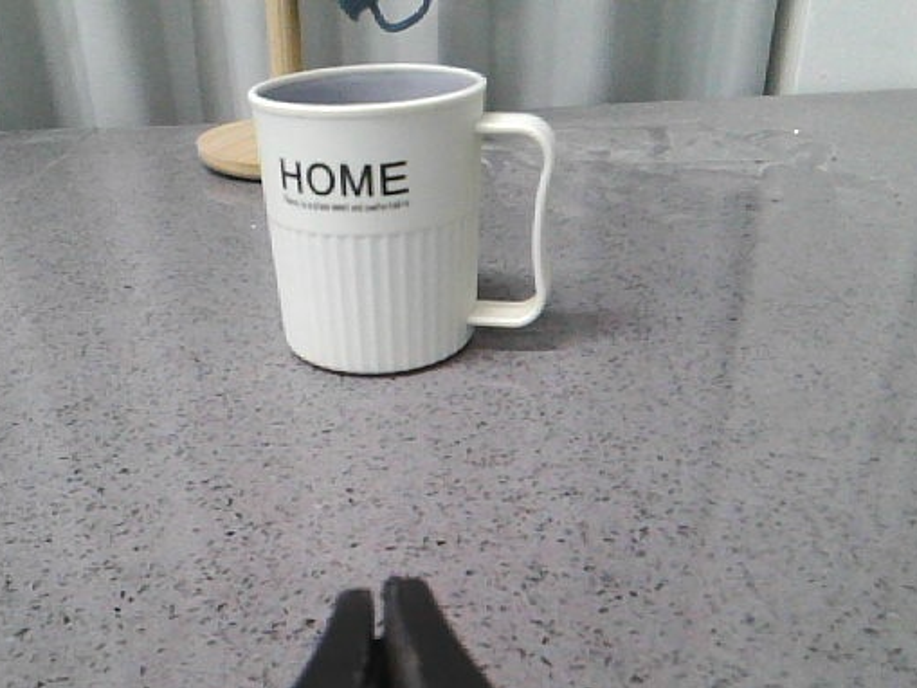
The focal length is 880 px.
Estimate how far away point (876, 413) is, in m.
0.294
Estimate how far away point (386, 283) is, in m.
0.311
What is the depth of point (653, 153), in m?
0.588
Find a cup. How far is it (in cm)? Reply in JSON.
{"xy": [381, 215], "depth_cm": 29.8}
